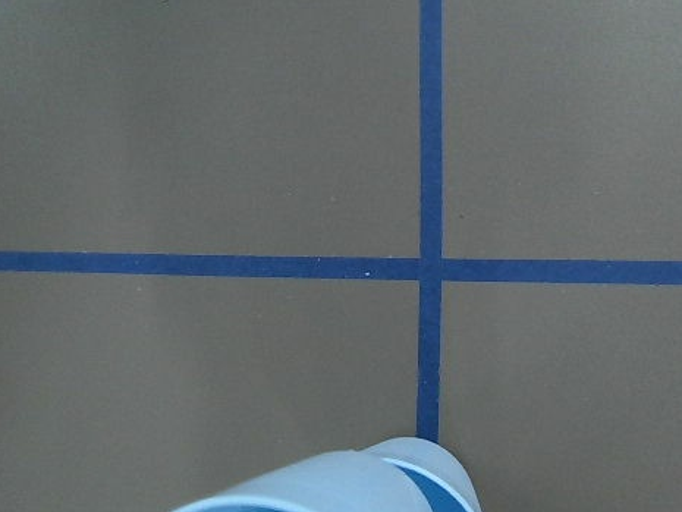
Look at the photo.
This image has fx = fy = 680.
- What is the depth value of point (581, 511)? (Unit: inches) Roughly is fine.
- about 11 inches
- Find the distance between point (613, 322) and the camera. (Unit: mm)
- about 281 millimeters
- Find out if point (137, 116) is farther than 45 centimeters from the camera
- no
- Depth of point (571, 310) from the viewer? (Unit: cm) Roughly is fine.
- about 28 centimeters
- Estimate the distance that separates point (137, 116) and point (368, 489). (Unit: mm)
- about 225 millimeters
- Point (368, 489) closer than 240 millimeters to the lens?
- yes
